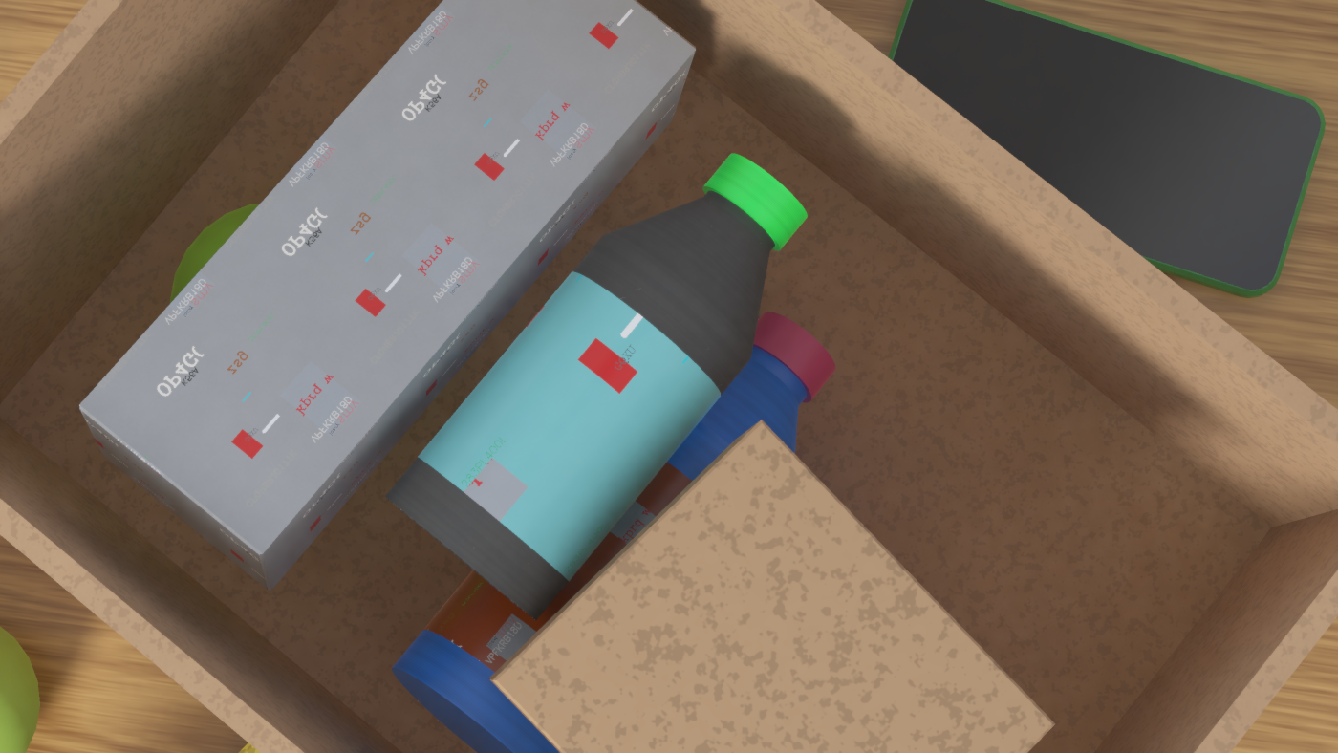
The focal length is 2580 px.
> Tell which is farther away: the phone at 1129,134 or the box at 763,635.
The phone.
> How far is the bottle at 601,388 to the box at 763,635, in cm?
8.7 centimeters.
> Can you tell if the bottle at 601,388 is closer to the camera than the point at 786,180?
Yes.
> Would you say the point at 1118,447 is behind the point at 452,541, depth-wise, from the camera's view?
Yes.
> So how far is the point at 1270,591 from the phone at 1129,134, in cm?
18.4 centimeters.
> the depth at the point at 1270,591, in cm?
78.0 centimeters.
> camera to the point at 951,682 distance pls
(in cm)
71.3 centimeters.
